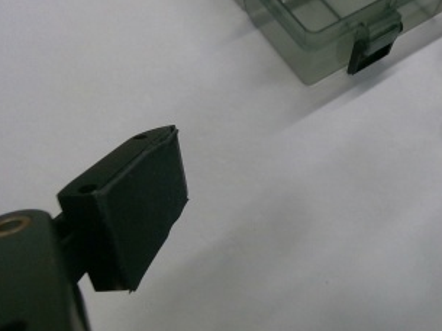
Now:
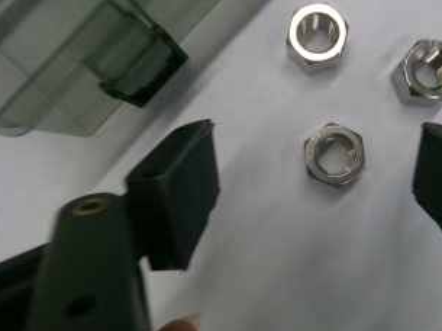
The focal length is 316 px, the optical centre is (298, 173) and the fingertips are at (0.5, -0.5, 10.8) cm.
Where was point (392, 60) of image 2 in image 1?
out of view
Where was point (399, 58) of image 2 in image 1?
out of view
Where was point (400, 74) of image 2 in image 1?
out of view
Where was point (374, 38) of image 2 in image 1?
out of view
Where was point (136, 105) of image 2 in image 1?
[349, 72]
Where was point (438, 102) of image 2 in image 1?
out of view
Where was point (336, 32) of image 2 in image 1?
out of view
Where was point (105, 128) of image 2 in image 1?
[319, 84]
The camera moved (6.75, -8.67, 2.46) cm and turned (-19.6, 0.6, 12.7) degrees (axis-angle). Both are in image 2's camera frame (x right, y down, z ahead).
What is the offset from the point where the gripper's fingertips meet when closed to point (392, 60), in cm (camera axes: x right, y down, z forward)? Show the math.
In image 1: out of view, so can't triangulate
Estimated depth ≈ 12.2 cm
Right of the camera = (x − centre x) × depth / focal length = (392 − 298) × 12.2 / 316 = 3.6 cm
Down from the camera = (y − centre y) × depth / focal length = (60 − 173) × 12.2 / 316 = -4.4 cm
Offset = (right, down, depth) − fingertips = (3.6, -4.4, 12.2) − (0.5, -0.5, 10.8) = (3.1, -3.9, 1.4) cm
Between the fingers? no
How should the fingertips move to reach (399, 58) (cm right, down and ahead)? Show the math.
In image 1: out of view, so can't triangulate
Estimated depth ≈ 12.2 cm
Right of the camera = (x − centre x) × depth / focal length = (399 − 298) × 12.2 / 316 = 3.9 cm
Down from the camera = (y − centre y) × depth / focal length = (58 − 173) × 12.2 / 316 = -4.4 cm
Offset = (right, down, depth) − fingertips = (3.9, -4.4, 12.2) − (0.5, -0.5, 10.8) = (3.4, -3.9, 1.4) cm
Between the fingers? no
